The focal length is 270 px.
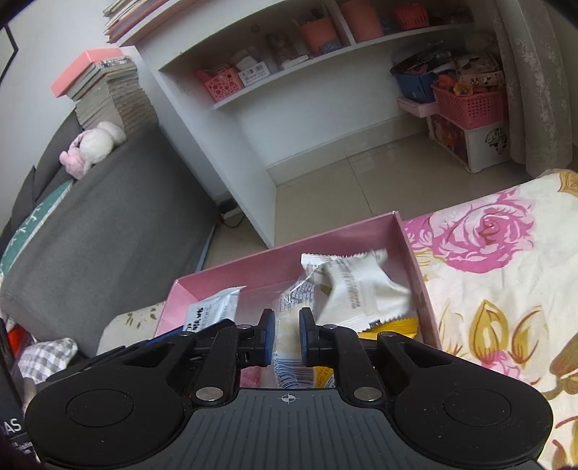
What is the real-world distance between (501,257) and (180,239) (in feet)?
2.75

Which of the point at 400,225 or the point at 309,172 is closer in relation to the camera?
the point at 400,225

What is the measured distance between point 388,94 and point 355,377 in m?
1.11

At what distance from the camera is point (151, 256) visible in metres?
0.68

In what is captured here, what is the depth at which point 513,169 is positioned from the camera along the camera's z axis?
0.61 metres

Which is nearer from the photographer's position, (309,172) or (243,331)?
(243,331)

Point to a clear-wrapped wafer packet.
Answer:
[287,327]

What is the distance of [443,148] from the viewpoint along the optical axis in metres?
0.84

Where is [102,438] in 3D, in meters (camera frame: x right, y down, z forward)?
(-0.038, 0.038, 0.034)

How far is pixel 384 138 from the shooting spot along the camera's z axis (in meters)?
1.00

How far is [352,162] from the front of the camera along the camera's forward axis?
102.2 cm

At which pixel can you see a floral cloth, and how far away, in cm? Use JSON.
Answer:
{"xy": [506, 253], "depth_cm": 18.1}

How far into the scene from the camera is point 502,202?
217mm

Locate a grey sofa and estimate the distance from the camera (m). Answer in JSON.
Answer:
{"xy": [108, 224], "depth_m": 0.555}

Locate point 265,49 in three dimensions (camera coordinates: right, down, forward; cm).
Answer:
(-8.2, -67.6, 72.3)

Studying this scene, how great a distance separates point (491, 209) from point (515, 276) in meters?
0.09

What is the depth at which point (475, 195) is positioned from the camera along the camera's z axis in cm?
64.2

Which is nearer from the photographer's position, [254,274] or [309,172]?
[254,274]

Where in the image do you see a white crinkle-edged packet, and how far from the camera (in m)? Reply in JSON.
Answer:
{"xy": [358, 286], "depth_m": 0.177}

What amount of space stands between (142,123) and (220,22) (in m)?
0.51

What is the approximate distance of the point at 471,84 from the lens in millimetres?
489
